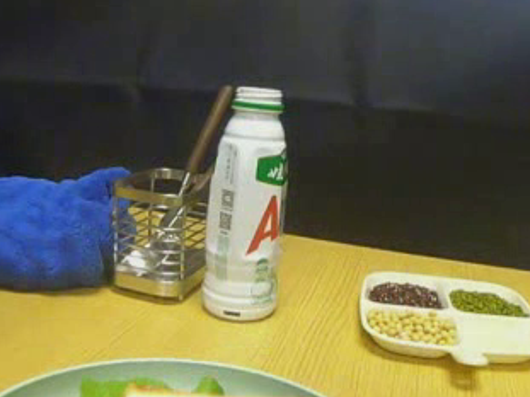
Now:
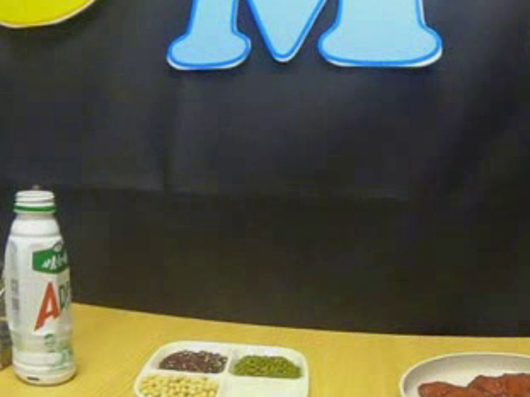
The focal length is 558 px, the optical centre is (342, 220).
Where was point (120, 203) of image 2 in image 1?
[305, 116]
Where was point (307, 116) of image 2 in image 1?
[517, 42]
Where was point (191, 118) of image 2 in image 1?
[390, 32]
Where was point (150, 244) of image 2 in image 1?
[334, 167]
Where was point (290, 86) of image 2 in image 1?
[499, 9]
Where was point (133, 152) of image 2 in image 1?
[322, 66]
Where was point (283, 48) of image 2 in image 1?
out of view
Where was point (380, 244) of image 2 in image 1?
out of view
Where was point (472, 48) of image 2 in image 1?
out of view
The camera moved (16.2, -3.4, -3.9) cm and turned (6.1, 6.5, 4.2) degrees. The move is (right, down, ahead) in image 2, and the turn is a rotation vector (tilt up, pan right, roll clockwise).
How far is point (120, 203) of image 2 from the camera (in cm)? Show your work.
In image 1: (305, 116)
Lens distortion: too large to triangulate
Depth by eye ~ 69.2 cm
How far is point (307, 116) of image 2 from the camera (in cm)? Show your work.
In image 1: (517, 42)
Lens distortion: too large to triangulate
Depth by eye ~ 66.4 cm
